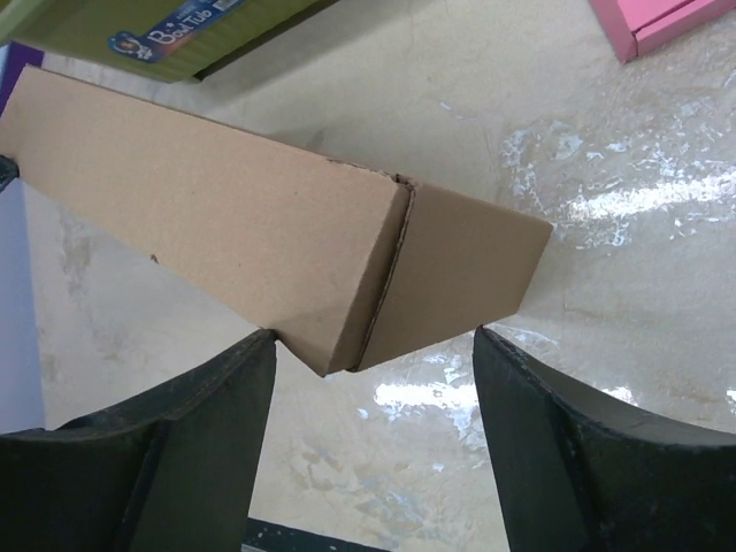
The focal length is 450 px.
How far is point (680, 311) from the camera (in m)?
0.241
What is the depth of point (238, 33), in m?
0.359
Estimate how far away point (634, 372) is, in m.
0.254
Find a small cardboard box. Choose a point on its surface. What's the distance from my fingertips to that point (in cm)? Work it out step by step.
Where the fingertips would meet: at (372, 337), depth ~ 14.9 cm
Small cardboard box: at (369, 267), depth ~ 12.8 cm
Ahead = object depth - fingertip depth = 12.8 - 14.9 = -2.1 cm
Right of the fingertips ~ -0.1 cm
Down from the fingertips ~ -2.2 cm
Distance = sqrt(ahead**2 + right**2 + down**2) = sqrt((-2.1)**2 + (-0.1)**2 + (-2.2)**2) = 3.0 cm
